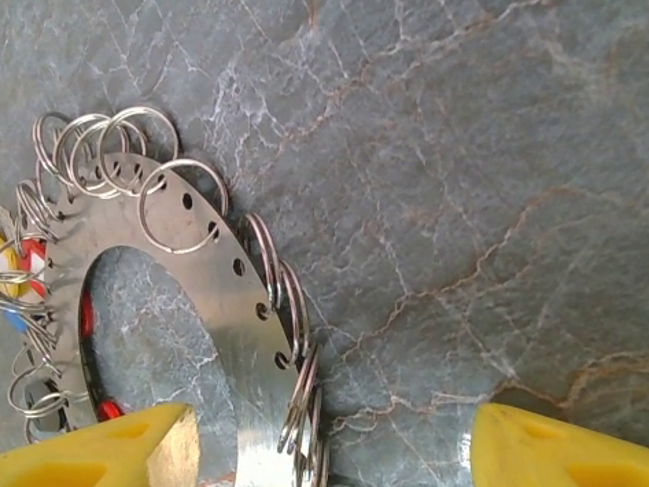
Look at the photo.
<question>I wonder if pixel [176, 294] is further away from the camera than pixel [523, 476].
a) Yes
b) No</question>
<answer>a</answer>
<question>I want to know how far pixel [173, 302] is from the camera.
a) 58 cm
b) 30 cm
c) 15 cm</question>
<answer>c</answer>
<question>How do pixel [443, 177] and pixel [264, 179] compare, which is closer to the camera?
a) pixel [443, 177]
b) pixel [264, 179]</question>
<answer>a</answer>
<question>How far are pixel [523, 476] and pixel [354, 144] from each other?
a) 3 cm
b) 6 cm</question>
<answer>b</answer>
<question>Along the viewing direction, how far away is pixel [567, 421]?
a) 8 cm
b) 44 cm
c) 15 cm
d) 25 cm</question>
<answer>a</answer>
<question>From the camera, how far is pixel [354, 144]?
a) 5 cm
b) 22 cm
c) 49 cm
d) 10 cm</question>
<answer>d</answer>
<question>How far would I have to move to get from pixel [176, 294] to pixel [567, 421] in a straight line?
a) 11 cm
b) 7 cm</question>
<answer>a</answer>
